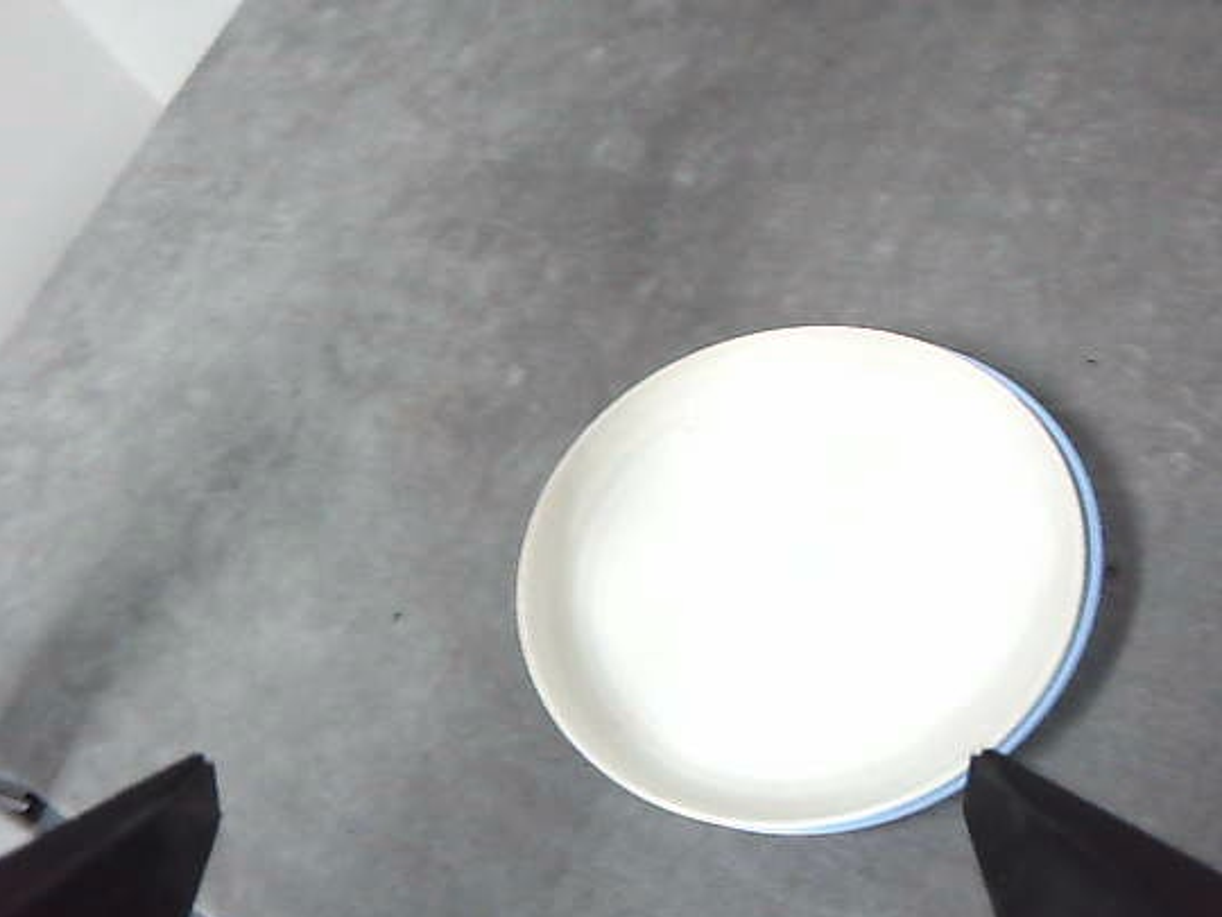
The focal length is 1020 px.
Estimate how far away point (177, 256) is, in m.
0.714
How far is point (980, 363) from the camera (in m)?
0.378
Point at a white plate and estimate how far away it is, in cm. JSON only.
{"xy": [811, 564], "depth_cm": 39.5}
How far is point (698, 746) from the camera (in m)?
0.380
